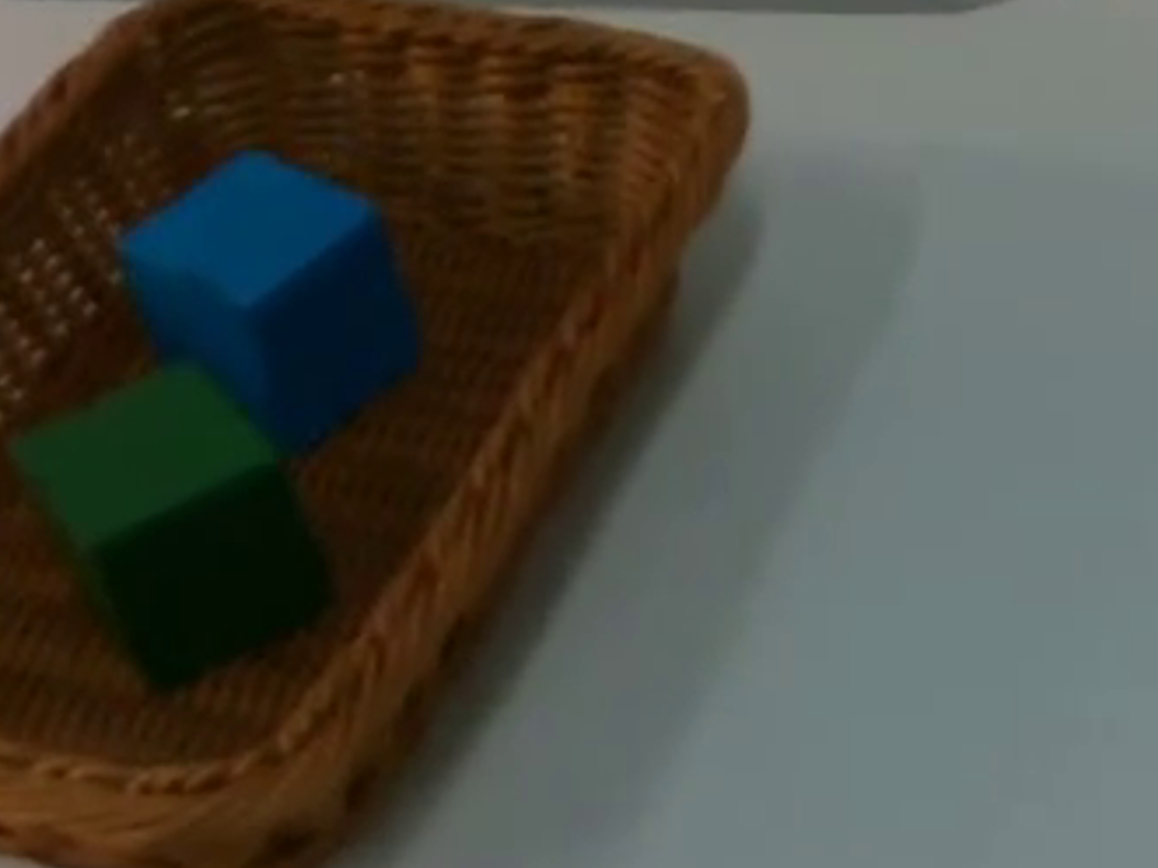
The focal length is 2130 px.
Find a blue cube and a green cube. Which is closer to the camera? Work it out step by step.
Blue cube: at (264, 278), depth ≈ 54.4 cm
Green cube: at (169, 498), depth ≈ 49.0 cm
Depths: 49.0 < 54.4
Closer: green cube
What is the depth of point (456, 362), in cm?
60.0
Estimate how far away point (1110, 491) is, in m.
0.567
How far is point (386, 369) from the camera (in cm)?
58.8
